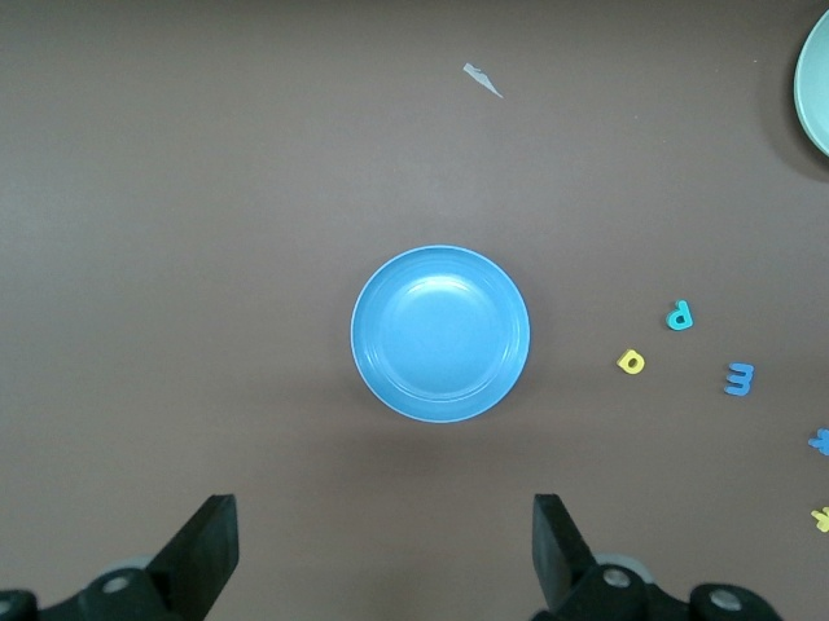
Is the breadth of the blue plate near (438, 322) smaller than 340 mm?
yes
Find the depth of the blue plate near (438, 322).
about 22.5 in
